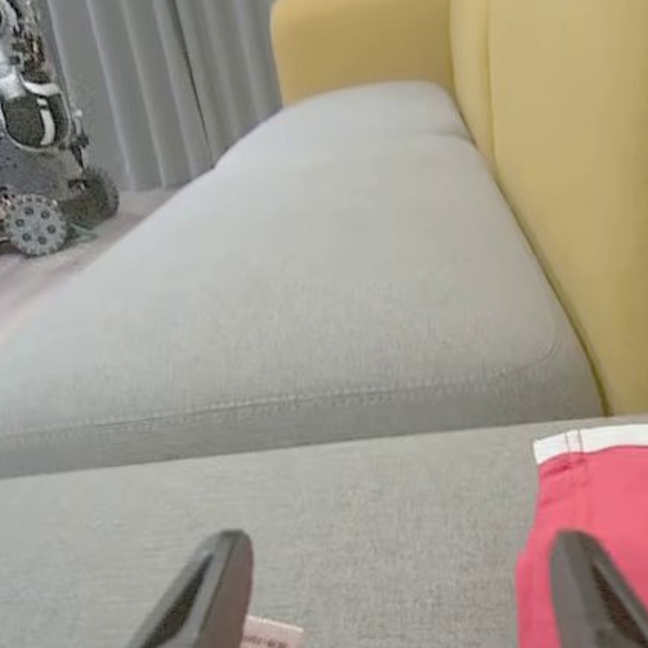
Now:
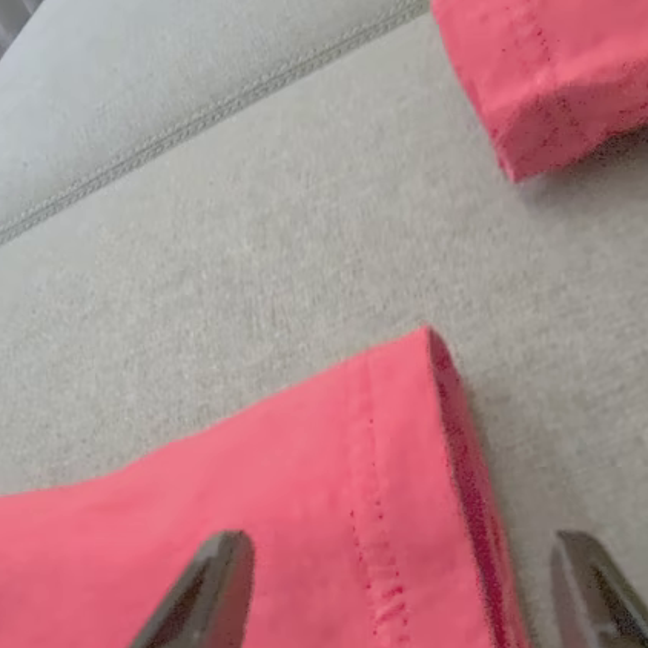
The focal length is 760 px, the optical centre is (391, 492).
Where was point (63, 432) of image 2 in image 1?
out of view
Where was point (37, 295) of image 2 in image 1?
[79, 610]
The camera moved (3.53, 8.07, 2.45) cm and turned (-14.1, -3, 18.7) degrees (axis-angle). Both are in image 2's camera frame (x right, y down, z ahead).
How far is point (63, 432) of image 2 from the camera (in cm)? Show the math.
Same point in image 1: out of view, so can't triangulate
Depth by eye ≈ 20.7 cm
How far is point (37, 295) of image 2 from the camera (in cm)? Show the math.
Same point in image 1: (79, 610)
Lens distortion: small
With the camera's turn undone = (79, 610) rotated by (14.1, 3, -18.7) degrees = (153, 508)
Disparity in y = 508 − 295 = 213 px
Pixels from centre = 508 − 492 = 16 px
Depth = (focal length × move down − pixels from centre × move ahead) / disparity = (760 × 8.07 − 16 × 2.45) / 213 = (6133.2 − 39.2) / 213 = 6094 / 213 = 28.6 cm
